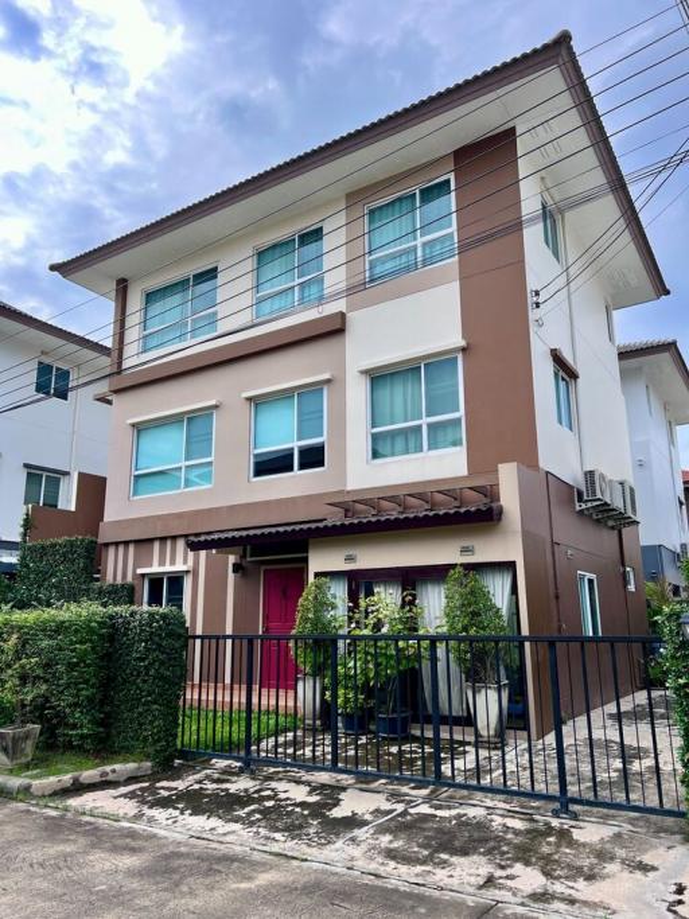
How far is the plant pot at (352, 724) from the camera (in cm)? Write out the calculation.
Edge pixels: (340, 723), (368, 723)
Real span ≈ 35.1 cm
Apparent span = 368 − 340 = 28 px
Focal length ≈ 670 px
Distance = focal length × real span ÷ apparent span = 670 × 35.1 ÷ 28 = 839.9 cm
